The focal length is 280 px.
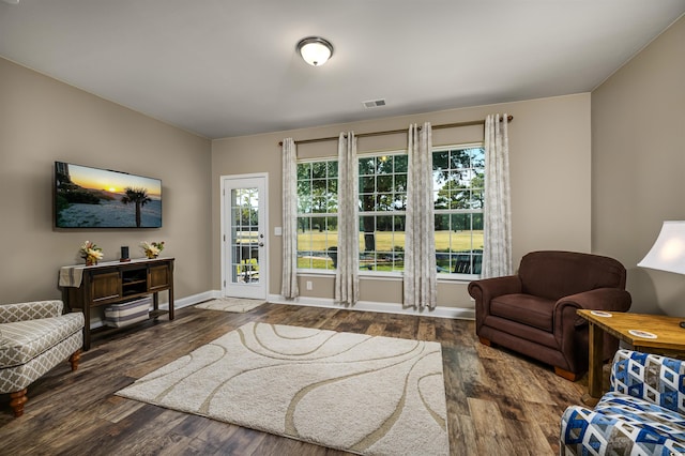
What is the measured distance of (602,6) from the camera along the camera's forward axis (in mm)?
2062

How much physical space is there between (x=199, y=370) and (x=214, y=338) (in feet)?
2.52

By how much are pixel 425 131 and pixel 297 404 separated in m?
3.55

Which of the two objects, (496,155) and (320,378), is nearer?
(320,378)

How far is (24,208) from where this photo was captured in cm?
277

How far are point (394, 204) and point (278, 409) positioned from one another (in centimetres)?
305

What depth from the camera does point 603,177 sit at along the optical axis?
319 cm

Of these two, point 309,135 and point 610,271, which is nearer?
point 610,271

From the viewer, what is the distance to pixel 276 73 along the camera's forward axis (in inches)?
115

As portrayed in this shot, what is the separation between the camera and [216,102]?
3.61 meters

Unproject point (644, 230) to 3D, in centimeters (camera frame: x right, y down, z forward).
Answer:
(283, 3, 261)

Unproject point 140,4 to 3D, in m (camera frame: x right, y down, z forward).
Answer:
(-1.46, -1.61, 2.01)

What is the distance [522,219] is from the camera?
12.0ft

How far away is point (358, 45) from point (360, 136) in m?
1.79

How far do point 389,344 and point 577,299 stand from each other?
1699mm

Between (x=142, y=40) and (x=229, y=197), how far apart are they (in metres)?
2.89

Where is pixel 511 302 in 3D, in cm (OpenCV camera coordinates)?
(166, 73, 274)

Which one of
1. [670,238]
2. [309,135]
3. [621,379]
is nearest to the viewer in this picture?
[621,379]

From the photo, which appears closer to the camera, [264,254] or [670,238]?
[670,238]

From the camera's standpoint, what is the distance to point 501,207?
358 centimetres

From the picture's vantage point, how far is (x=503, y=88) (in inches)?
130

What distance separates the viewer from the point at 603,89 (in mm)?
3180

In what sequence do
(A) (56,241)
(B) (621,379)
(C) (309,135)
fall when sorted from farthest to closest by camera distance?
1. (C) (309,135)
2. (A) (56,241)
3. (B) (621,379)
